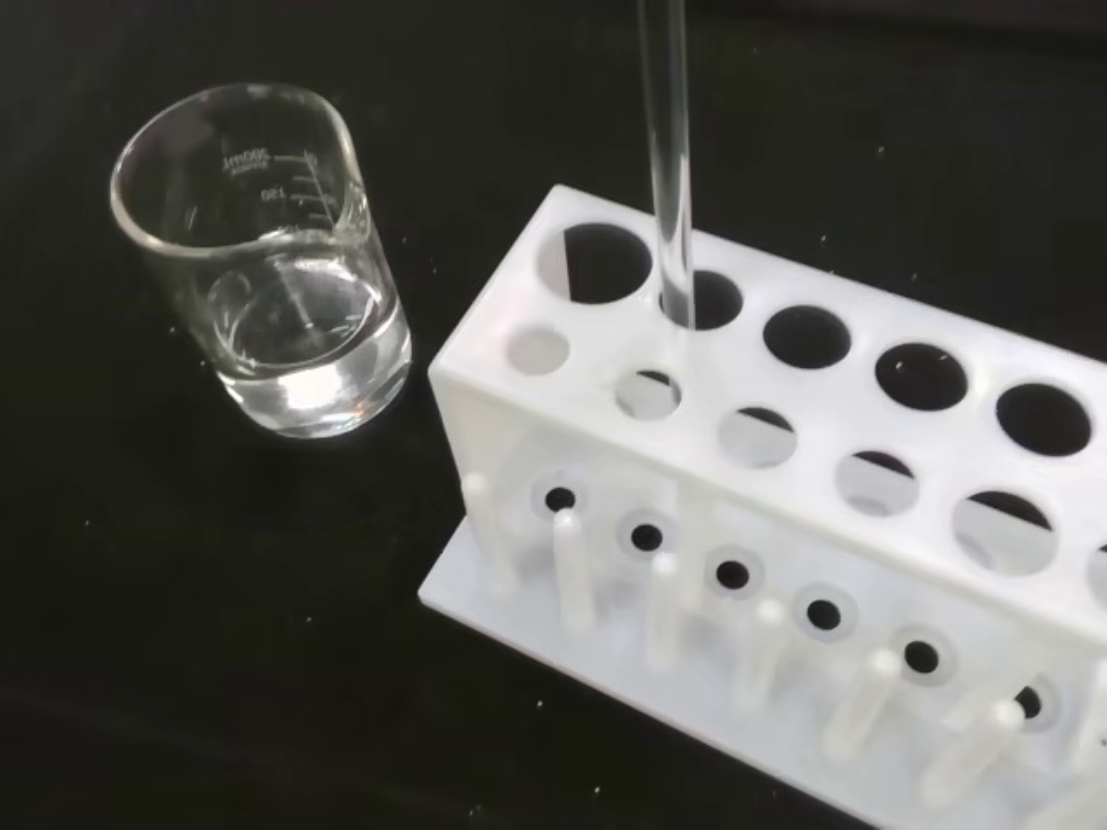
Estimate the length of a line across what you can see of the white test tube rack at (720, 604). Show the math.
Real size ≈ 13.2 cm
Edge pixels: (719, 748), (869, 287)
Size in pixels = √((869 - 719)² + (748 - 287)²) = 485 px
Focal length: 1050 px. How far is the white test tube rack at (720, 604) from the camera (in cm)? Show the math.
Distance = focal length × real size / size in pixels = 1050 × 13.2 / 485 = 28.6 cm
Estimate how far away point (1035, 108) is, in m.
0.421
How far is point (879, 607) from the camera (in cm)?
30.7
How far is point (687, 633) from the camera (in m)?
0.309
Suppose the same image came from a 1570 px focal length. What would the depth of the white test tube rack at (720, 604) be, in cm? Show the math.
Distance = focal length × real size / size in pixels = 1570 × 13.2 / 485 = 42.7 cm
